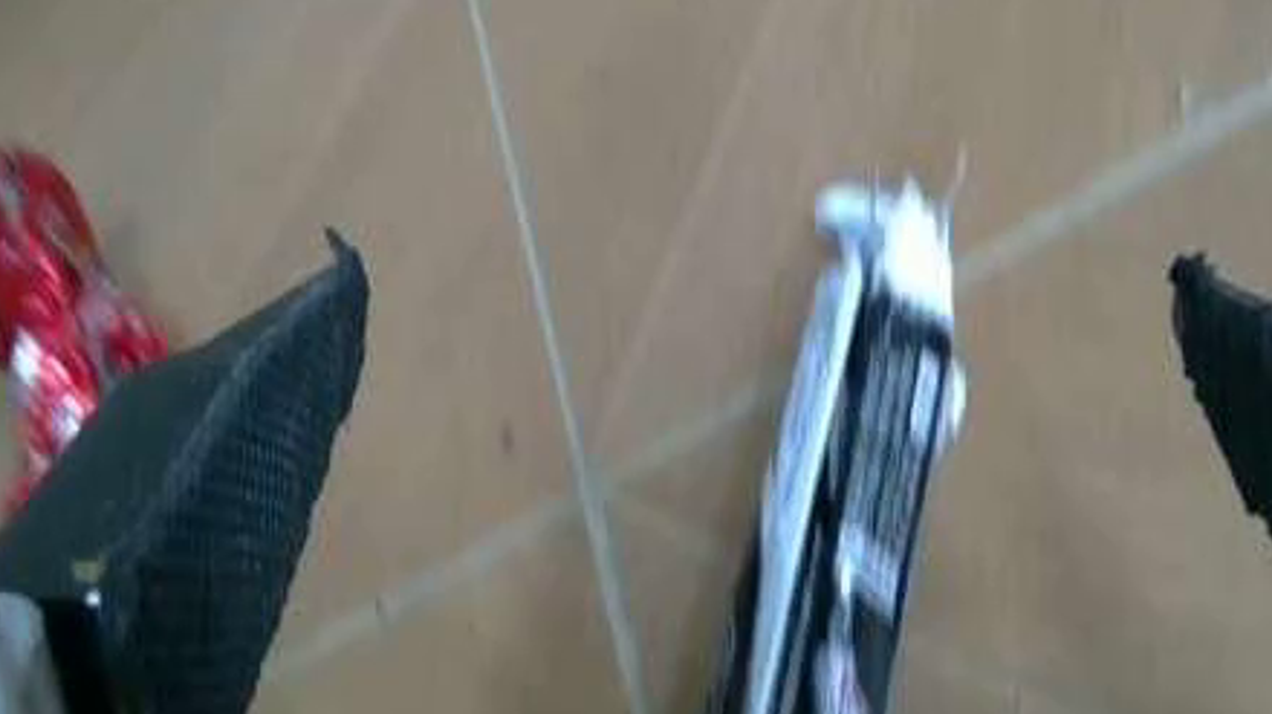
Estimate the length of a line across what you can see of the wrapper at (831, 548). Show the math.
Physical size ≈ 3.6 cm
Opposite edges: (756, 531), (911, 567)
Apparent size = √((911 − 756)² + (567 − 531)²) = 159 px
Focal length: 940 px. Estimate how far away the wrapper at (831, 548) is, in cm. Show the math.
Depth = focal length × physical size / apparent size = 940 × 3.6 / 159 = 21.3 cm
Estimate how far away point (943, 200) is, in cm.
26.1
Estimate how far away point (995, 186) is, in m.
0.258
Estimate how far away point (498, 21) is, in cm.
34.0
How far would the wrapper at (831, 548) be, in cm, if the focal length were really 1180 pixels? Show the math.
Depth = focal length × physical size / apparent size = 1180 × 3.6 / 159 = 26.7 cm
